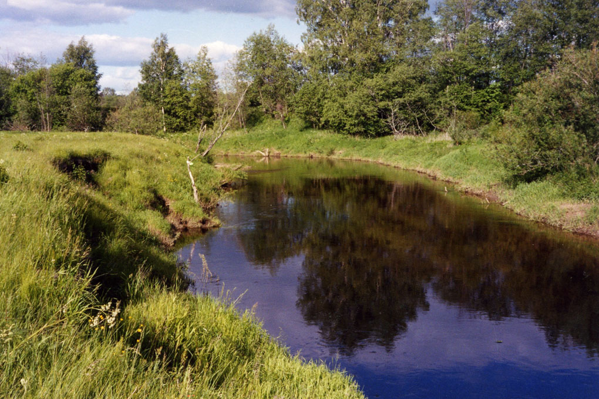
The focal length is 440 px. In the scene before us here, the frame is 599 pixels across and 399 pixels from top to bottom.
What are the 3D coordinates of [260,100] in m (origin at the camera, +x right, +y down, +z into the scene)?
(-5.39, -13.66, 61.38)

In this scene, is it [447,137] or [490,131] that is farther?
[447,137]

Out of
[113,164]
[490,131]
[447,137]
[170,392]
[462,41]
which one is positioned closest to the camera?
[170,392]

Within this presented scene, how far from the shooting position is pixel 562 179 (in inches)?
710

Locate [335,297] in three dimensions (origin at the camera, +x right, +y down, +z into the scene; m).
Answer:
(0.89, 2.42, 10.95)

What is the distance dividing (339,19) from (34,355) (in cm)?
5208

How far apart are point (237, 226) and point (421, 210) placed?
8.84m

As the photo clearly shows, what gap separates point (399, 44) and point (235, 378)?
1953 inches

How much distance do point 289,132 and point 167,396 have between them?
51321 millimetres

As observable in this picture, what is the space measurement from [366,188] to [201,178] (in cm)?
1034

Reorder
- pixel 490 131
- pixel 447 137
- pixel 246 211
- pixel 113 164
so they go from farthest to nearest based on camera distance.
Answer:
pixel 447 137 → pixel 490 131 → pixel 246 211 → pixel 113 164

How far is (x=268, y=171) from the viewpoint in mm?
35625

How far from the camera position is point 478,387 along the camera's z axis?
7371mm

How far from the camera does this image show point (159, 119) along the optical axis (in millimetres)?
44312

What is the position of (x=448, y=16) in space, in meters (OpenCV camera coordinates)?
(16.89, -20.82, 50.44)

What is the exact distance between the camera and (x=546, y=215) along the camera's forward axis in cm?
1748

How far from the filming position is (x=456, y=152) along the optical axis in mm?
30875

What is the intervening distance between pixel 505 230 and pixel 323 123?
3716cm

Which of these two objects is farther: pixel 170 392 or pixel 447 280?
pixel 447 280

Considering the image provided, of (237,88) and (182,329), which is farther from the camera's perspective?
(237,88)

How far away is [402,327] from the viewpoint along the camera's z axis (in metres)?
9.41

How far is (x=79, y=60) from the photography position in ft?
217

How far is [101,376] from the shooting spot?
3639 mm
